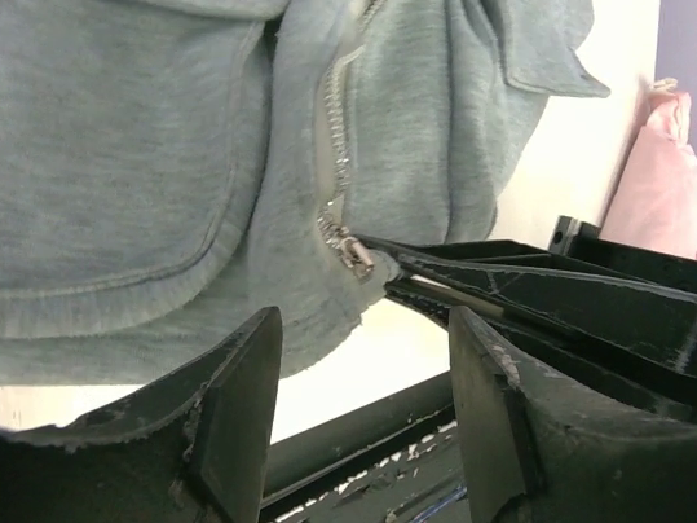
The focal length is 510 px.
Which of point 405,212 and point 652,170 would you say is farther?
point 652,170

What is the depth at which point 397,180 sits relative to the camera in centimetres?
24.0

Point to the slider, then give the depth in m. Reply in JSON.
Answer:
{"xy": [348, 255], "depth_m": 0.188}

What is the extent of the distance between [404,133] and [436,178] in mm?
29

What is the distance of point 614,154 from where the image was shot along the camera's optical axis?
1.820ft

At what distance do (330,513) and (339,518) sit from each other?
0.010 metres

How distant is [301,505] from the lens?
291 millimetres

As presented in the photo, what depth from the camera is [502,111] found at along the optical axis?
294mm

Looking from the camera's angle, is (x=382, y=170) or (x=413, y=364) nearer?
(x=382, y=170)

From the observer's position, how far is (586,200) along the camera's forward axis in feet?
1.692

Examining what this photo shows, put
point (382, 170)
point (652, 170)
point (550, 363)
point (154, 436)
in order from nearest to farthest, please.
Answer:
point (154, 436) < point (550, 363) < point (382, 170) < point (652, 170)

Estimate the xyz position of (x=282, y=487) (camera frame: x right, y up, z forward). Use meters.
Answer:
(-0.036, -0.126, 0.284)

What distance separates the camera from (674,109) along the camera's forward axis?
1.824 feet

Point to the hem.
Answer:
[145, 319]

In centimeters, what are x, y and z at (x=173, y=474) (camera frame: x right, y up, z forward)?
(-2.3, -2.8, 6.9)

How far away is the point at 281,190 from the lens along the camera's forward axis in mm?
186

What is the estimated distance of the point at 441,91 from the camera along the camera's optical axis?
0.251 meters

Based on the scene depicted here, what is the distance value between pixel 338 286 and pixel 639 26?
1.921 feet

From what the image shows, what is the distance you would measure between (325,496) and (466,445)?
20.9 centimetres
